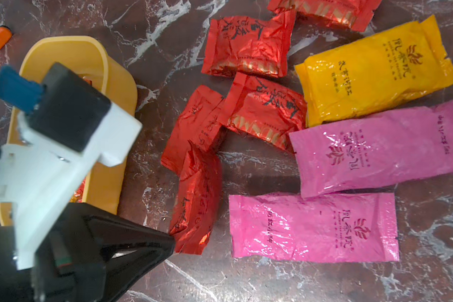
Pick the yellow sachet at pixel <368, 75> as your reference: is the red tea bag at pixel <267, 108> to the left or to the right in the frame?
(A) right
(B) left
(B)
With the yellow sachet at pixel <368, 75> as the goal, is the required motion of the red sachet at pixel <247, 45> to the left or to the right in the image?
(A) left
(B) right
(B)
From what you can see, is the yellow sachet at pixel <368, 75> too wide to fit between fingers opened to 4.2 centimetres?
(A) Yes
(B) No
(A)
